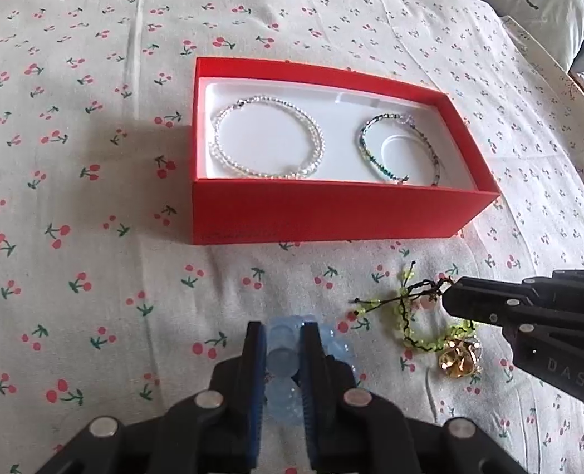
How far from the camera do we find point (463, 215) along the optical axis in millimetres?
198

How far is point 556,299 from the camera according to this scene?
14.4 cm

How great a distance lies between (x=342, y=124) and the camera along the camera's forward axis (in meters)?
0.20

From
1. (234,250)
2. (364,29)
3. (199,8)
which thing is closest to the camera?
(234,250)

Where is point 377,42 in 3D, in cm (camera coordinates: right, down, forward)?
(9.8, -22.1, 33.6)

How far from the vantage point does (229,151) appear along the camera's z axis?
0.17 metres

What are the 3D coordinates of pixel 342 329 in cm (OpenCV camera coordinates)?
(2.7, 4.9, 17.8)

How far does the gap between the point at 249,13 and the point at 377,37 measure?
154 mm

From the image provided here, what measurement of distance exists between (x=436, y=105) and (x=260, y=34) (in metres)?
0.16

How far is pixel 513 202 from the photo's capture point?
27.4 cm

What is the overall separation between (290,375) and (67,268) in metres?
0.12

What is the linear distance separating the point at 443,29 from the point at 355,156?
1.219 ft

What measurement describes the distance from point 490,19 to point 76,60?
2.054 ft

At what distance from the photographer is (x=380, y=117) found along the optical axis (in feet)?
0.69

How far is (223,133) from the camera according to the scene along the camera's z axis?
174 millimetres

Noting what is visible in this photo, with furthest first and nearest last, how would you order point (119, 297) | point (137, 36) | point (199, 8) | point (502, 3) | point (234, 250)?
point (502, 3)
point (199, 8)
point (137, 36)
point (234, 250)
point (119, 297)

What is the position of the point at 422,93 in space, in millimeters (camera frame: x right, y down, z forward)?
(94, -103, 218)

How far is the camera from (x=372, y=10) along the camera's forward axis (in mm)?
356

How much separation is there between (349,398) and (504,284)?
0.447ft

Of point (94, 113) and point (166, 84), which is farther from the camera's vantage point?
point (166, 84)

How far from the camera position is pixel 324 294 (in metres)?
0.18

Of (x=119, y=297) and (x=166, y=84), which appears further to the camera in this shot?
(x=166, y=84)
